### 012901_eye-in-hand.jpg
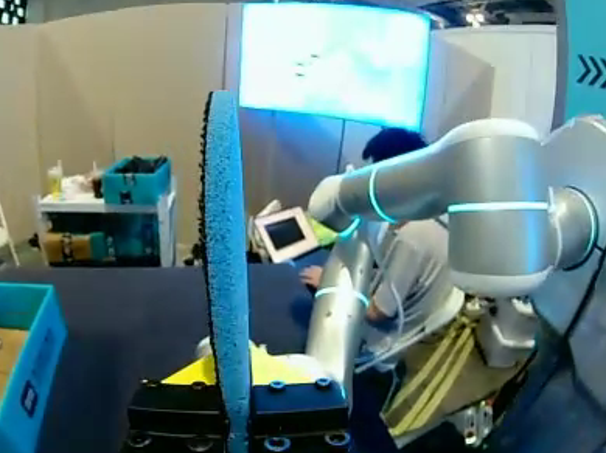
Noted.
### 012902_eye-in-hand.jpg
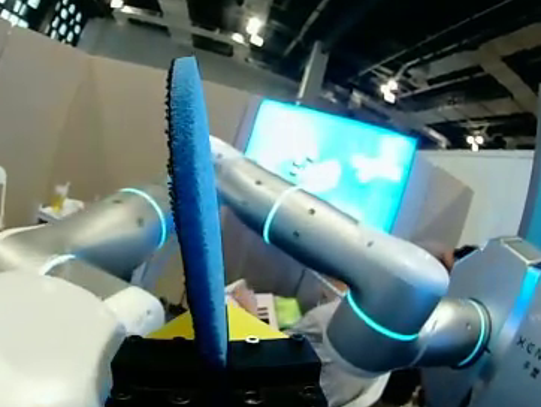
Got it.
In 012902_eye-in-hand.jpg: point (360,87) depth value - 712.6 centimeters
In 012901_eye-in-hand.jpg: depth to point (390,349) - 110.0 centimeters
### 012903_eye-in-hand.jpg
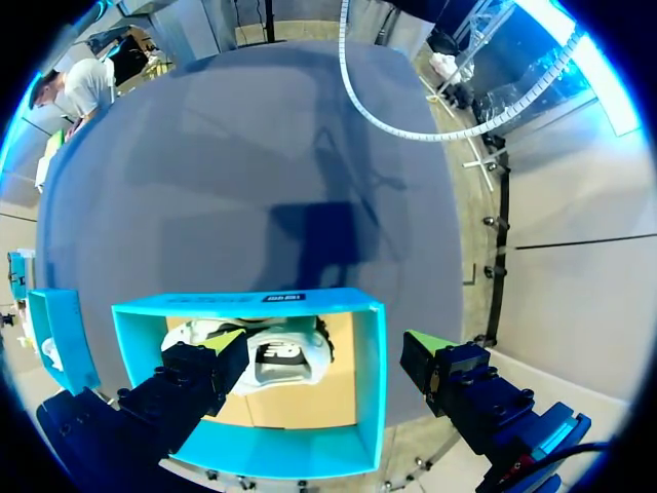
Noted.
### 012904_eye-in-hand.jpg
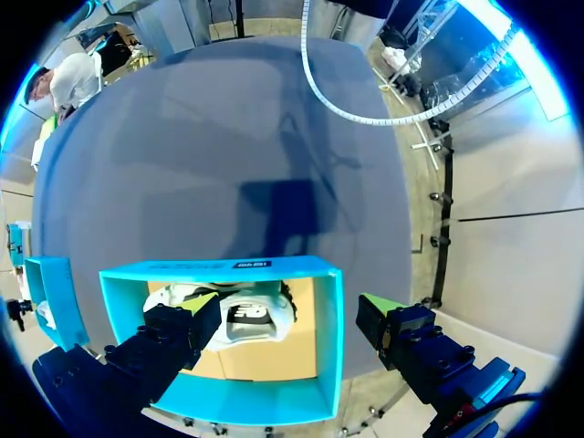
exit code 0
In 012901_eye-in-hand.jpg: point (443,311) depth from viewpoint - 100.9 centimeters
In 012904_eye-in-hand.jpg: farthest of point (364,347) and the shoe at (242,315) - point (364,347)
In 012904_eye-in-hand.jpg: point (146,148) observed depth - 33.8 centimeters
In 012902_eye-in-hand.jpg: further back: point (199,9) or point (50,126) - point (199,9)
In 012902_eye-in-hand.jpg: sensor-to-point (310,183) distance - 194.2 centimeters
